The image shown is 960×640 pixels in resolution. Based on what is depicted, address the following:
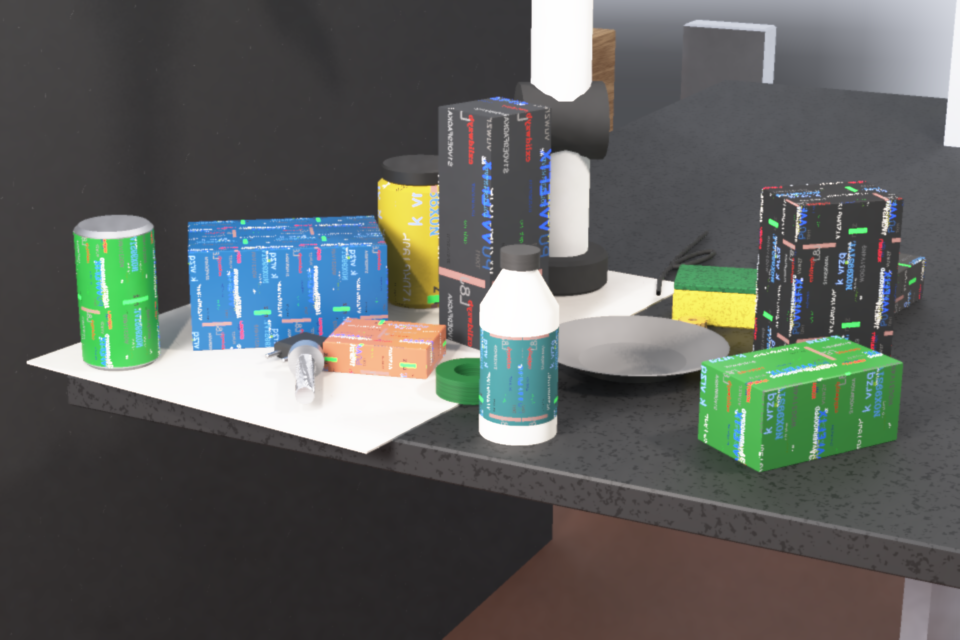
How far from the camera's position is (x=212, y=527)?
7.294ft

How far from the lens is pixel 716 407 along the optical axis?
127.2 centimetres

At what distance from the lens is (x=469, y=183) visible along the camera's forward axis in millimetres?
1458

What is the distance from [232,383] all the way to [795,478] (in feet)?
1.56

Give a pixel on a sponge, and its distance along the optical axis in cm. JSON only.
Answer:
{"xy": [716, 295], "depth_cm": 155.8}

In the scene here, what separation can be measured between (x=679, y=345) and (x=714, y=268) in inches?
5.95

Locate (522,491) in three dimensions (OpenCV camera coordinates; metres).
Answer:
(0.032, 0.127, 1.257)

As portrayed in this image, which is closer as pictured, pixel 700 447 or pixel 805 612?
pixel 700 447

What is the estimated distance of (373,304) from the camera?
1502mm

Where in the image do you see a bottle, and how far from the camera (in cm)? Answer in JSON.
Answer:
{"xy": [519, 352], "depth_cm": 126.4}

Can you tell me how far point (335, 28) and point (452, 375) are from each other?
1.06 m

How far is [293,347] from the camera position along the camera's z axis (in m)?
1.42

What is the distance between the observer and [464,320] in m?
1.50

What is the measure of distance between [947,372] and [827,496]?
307 mm

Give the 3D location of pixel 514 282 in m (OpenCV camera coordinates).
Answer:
(0.026, -0.028, 1.263)

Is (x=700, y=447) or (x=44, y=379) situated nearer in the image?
(x=700, y=447)

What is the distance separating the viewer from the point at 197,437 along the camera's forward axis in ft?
7.10

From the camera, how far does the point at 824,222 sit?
4.434 ft

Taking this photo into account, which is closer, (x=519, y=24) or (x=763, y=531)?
(x=763, y=531)
